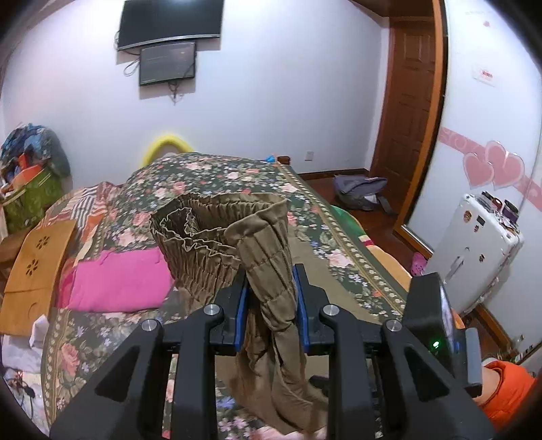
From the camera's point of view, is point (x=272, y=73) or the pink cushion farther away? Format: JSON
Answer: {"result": "point (x=272, y=73)"}
